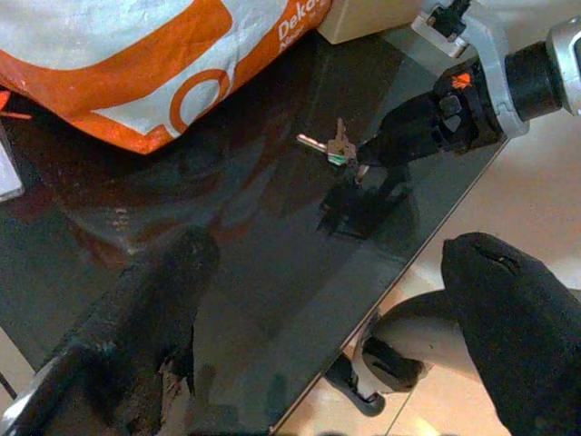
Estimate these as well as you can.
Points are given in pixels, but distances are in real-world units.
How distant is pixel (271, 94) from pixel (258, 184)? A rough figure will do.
I get 4 inches.
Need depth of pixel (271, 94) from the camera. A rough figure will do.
It's 13 inches away.
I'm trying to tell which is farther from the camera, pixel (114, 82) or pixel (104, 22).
Pixel (114, 82) is farther.
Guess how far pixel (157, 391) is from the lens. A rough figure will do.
That's 3 inches.
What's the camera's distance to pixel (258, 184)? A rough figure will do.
Estimated at 12 inches.
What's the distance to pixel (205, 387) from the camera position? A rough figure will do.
Roughly 9 inches from the viewpoint.
